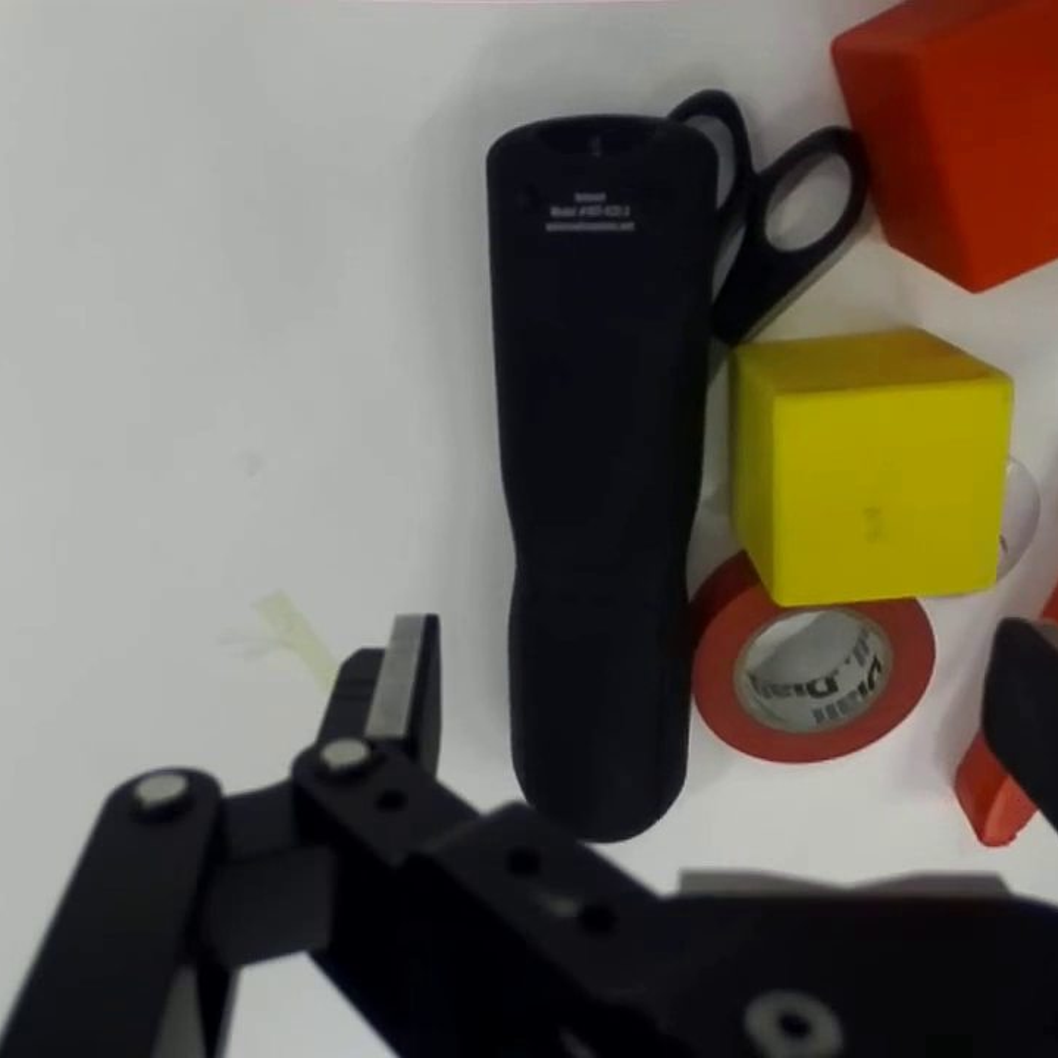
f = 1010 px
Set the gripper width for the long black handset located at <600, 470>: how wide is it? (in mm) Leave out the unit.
48
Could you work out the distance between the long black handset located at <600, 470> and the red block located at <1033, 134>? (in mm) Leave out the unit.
109
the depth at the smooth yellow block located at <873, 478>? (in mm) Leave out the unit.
212
